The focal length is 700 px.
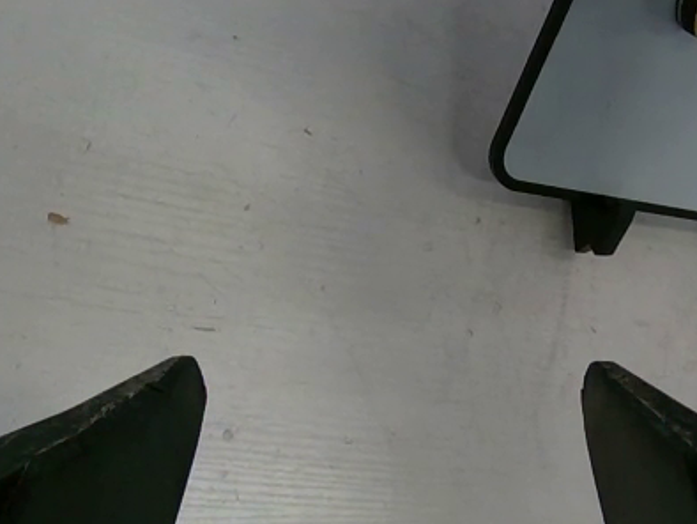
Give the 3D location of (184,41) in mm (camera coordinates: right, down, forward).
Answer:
(-64, -87, 287)

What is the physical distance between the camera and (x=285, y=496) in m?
0.295

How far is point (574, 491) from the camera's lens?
0.359 m

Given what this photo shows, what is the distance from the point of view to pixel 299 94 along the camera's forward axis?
1.000 ft

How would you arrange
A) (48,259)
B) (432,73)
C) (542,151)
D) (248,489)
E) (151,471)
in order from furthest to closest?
(432,73), (542,151), (248,489), (48,259), (151,471)

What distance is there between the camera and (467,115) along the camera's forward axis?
34.0cm

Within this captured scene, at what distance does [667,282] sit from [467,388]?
15.1 cm

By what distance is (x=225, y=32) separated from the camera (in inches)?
11.53

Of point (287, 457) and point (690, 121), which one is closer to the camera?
point (287, 457)

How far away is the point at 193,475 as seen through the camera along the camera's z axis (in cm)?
28.0

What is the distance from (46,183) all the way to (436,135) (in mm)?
169

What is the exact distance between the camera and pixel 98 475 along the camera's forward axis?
105mm

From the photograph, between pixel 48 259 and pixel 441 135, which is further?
pixel 441 135

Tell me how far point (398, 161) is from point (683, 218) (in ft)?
0.637

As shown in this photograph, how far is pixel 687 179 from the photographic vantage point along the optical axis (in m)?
0.350

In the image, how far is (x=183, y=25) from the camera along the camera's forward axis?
0.940 ft

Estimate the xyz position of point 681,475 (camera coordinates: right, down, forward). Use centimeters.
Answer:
(4.5, 2.8, 8.8)

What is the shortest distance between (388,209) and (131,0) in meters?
0.133

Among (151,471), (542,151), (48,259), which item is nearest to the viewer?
(151,471)

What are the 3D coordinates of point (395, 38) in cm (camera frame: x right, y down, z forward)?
(2.2, -10.3, 32.5)

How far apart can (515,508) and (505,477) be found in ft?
0.061

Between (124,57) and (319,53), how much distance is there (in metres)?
0.080

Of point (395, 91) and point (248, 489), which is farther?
point (395, 91)
